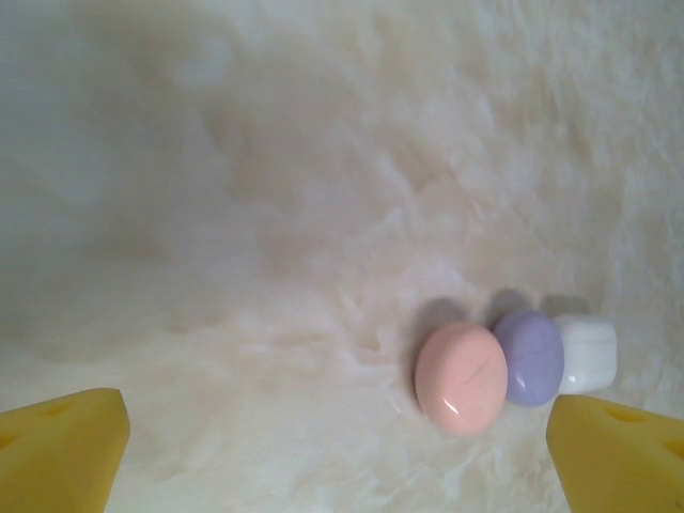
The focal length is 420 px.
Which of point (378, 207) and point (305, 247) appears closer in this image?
point (305, 247)

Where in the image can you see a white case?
[587,353]

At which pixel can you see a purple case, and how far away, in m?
[530,356], 0.206 m

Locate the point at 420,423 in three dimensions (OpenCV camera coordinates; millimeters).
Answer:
(39, 74, 189)

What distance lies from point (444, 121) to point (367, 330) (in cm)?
11.6

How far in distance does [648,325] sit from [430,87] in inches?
10.59

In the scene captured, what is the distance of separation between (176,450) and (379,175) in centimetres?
13.3

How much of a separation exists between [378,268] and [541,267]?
0.126 meters

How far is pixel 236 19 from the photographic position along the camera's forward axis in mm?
157

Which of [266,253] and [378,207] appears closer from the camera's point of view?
[266,253]

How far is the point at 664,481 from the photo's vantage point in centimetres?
6.3

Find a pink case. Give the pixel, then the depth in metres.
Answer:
(461, 376), 0.177 metres

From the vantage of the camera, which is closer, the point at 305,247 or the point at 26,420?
the point at 26,420

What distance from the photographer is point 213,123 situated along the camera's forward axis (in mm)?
148

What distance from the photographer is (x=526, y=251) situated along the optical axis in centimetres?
24.6

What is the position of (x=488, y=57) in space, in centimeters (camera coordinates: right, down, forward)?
(9.0, -11.8, 24.3)

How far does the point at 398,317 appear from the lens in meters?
0.187

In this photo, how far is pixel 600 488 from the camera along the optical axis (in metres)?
0.076

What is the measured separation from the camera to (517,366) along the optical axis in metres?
0.203

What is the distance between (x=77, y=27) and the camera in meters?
0.127
